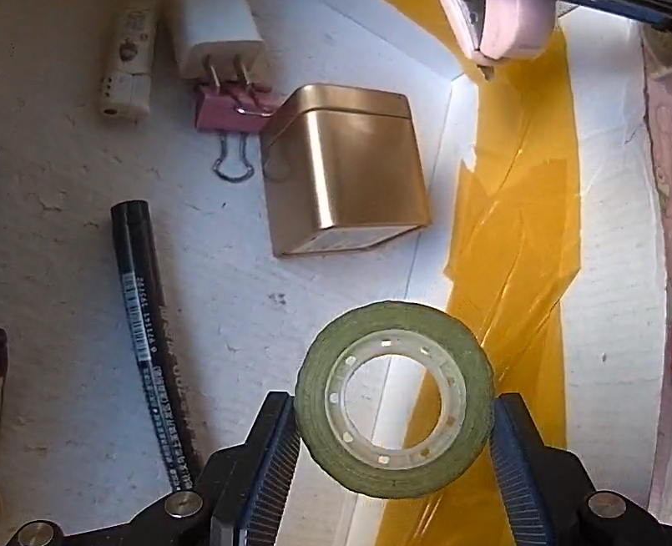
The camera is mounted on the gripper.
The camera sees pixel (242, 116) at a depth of 18.7 cm.
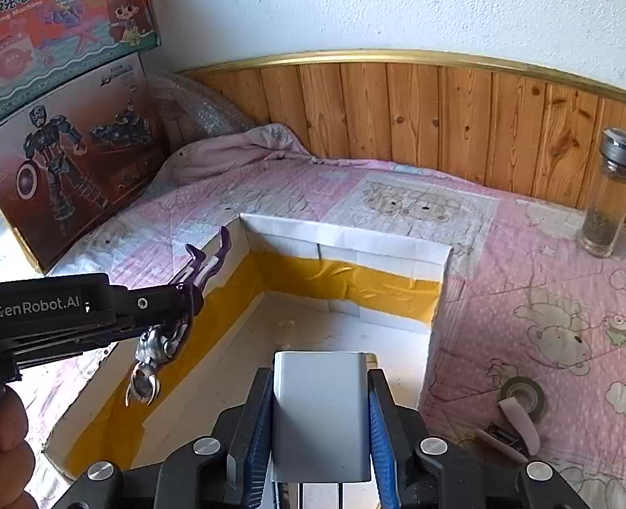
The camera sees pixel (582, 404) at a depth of 25.5 cm.
